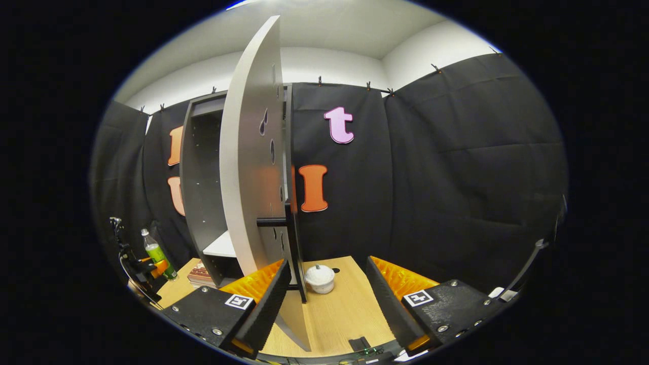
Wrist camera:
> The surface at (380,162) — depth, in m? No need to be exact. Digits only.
0.79
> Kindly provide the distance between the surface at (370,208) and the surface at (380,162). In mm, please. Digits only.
268
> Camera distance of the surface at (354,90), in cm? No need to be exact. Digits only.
72
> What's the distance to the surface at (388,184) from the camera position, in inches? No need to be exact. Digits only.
32
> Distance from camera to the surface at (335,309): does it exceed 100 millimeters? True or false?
true
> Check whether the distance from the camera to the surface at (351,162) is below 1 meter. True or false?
true
